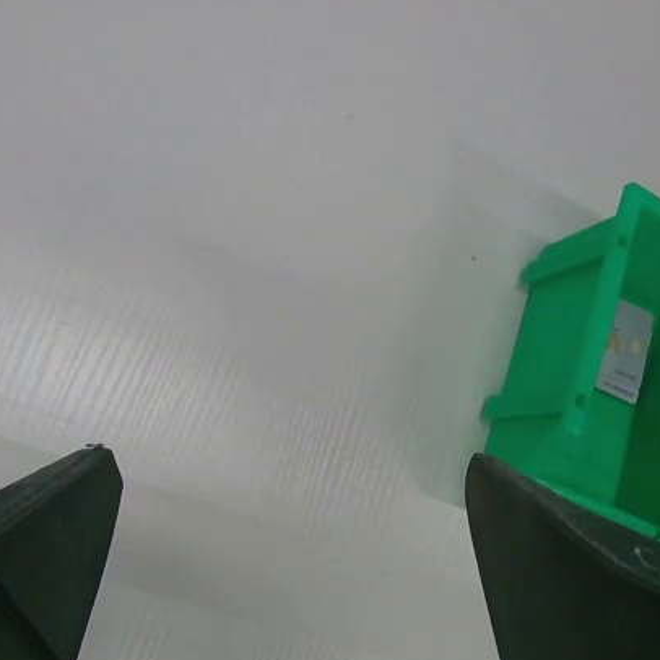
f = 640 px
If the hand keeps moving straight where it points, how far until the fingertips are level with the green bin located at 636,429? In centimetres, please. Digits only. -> 15.1
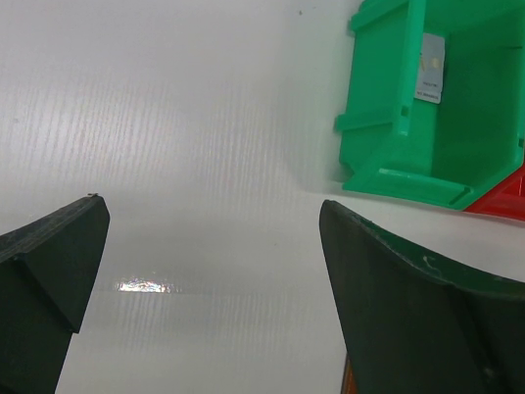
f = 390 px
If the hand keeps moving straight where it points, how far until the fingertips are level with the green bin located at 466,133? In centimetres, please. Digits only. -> 14.1
